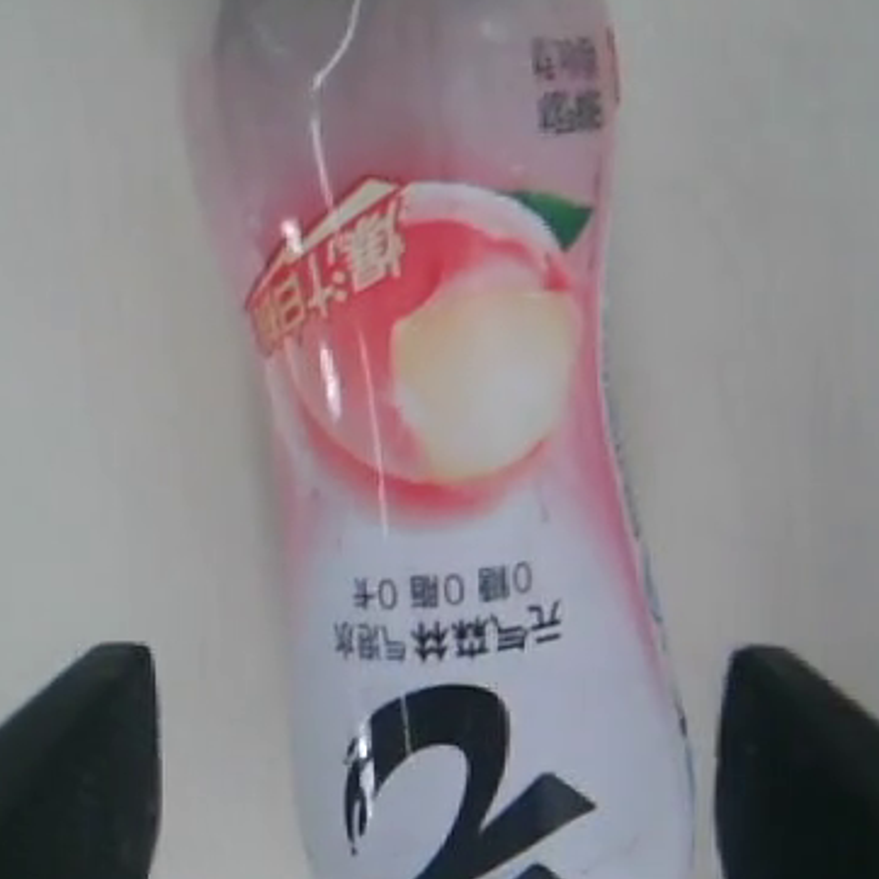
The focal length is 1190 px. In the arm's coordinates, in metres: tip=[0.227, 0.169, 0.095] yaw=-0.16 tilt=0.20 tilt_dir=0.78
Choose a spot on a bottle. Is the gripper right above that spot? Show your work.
Bottle: at (404, 105)
Spot straight below the gripper: (383, 549)
Offset right in the picture ≈ 0.002 m
Offset up in the picture ≈ 0.062 m
Picture right, in the arm's axes = (cos(yaw), sin(yaw)) = (cos(-0.16), sin(-0.16)) = (0.987, -0.159)
Picture up, in the arm's axes = (-sin(yaw), cos(yaw)) = (0.159, 0.987)
Move = offset right * picture right + offset up * picture up = 0.002 * (0.987, -0.159) + 0.062 * (0.159, 0.987) = (0.012, 0.061) m
New position = tip + move = (0.227, 0.169) + (0.012, 0.061) = (0.239, 0.230) m
Distance to move = sqrt(0.012^2 + 0.061^2) = 0.062 m
Lined up (within 0.02 m)? 0.062 >= 0.02, so no
